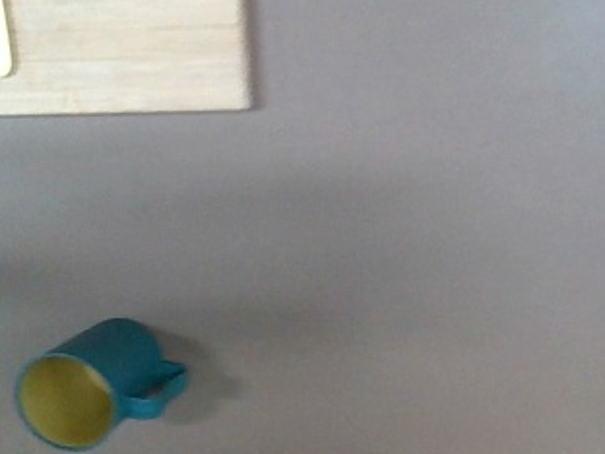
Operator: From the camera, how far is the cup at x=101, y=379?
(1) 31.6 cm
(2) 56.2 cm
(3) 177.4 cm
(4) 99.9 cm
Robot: (2)
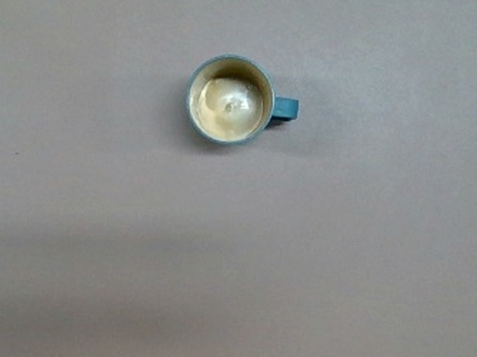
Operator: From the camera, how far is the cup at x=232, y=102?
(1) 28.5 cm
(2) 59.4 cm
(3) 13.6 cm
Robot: (2)
